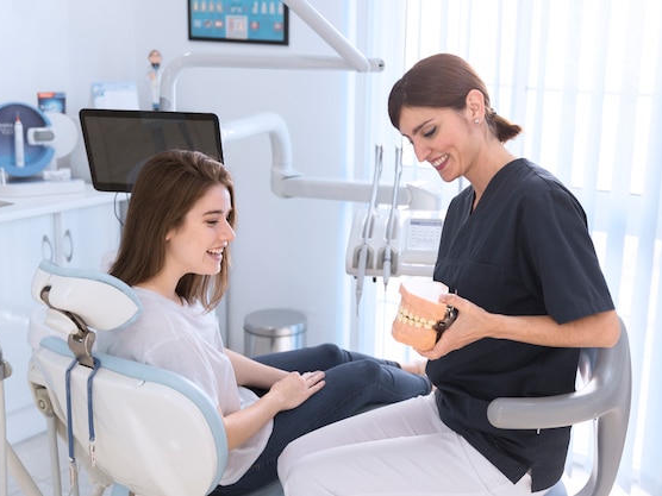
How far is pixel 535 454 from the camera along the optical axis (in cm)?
151

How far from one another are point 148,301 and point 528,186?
0.69m

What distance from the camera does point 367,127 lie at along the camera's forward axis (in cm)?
296

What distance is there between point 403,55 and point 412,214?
74 centimetres

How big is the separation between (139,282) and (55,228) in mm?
1301

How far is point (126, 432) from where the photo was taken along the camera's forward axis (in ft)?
4.75

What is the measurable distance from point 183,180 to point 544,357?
0.73m

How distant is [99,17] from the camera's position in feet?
10.9

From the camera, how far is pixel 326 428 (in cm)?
168

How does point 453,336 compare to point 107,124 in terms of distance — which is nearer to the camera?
point 453,336

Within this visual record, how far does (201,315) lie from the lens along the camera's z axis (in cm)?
175

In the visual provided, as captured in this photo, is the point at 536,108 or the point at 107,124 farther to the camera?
the point at 536,108

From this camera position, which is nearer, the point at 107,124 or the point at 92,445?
the point at 92,445

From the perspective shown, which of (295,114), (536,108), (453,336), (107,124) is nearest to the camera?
(453,336)

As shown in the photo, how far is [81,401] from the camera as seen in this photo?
4.86ft

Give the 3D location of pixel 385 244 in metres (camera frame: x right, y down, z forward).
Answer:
(0.13, -0.01, 2.13)

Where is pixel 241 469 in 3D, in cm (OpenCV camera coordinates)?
(-17, 41, 167)

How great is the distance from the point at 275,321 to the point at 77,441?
149 cm

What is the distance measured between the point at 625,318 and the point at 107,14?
7.01 feet

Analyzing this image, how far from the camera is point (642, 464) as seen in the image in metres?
2.63

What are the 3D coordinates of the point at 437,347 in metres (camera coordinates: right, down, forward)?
(0.17, 0.16, 1.44)

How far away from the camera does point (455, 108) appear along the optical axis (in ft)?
5.11

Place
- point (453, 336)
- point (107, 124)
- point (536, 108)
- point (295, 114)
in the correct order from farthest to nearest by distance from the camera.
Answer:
point (295, 114)
point (536, 108)
point (107, 124)
point (453, 336)
